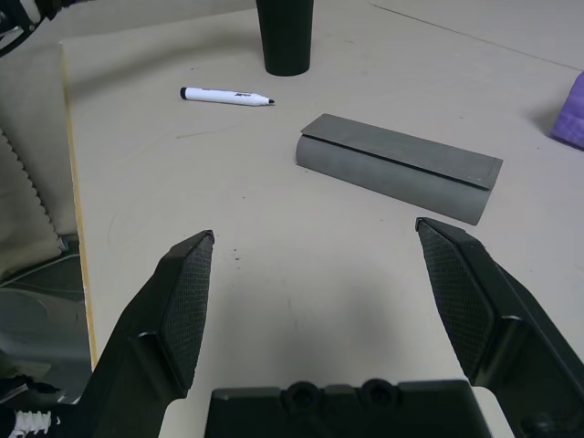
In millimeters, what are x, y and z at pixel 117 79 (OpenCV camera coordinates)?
(-227, -186, 475)

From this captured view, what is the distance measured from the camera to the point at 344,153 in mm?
292

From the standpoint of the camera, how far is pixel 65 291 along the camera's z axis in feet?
3.58

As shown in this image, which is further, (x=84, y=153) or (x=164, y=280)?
(x=84, y=153)

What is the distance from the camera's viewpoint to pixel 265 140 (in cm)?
35.5

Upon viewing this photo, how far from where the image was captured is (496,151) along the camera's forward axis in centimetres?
32.9

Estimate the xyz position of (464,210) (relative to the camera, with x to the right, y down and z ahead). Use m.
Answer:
(0.127, -0.006, 0.258)

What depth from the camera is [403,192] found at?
278 millimetres

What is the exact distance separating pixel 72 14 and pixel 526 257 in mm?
1096

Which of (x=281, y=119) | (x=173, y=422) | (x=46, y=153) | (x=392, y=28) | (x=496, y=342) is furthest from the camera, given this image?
(x=46, y=153)

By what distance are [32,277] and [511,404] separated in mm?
1364

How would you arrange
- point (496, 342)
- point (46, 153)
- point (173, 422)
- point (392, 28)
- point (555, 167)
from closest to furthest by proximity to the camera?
point (496, 342)
point (173, 422)
point (555, 167)
point (392, 28)
point (46, 153)

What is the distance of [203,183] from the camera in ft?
1.01

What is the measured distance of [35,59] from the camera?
90.7cm

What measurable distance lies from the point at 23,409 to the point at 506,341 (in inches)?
41.20

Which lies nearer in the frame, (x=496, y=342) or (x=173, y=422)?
(x=496, y=342)

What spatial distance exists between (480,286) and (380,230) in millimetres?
176

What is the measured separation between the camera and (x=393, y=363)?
0.19 metres

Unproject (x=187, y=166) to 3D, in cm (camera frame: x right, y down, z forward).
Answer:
(-9.1, -4.8, 32.8)

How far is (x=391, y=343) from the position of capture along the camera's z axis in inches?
7.79

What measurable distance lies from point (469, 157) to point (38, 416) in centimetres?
98.6

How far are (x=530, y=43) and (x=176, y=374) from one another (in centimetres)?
65.7

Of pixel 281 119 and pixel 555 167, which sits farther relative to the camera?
pixel 281 119
